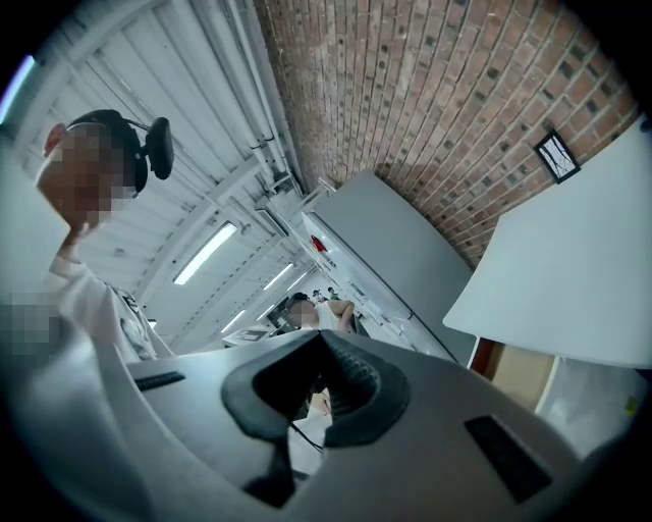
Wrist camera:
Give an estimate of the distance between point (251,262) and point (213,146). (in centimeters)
The actual distance between point (251,262) and point (213,146) is close to 262cm.

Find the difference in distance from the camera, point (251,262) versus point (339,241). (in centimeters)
The depth offset of point (251,262) relative to point (339,241) is 258cm.

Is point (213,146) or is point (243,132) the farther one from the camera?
Out of point (213,146) and point (243,132), the one further from the camera is point (213,146).

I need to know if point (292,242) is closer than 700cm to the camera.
yes

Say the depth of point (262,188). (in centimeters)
Measured from the camera, point (262,188) is 224cm away.

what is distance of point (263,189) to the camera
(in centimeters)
Seen from the camera, point (263,189) lies at a depth of 227cm.

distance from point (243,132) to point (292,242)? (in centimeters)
A straight line from point (243,132) to point (292,242) would be 320cm long.

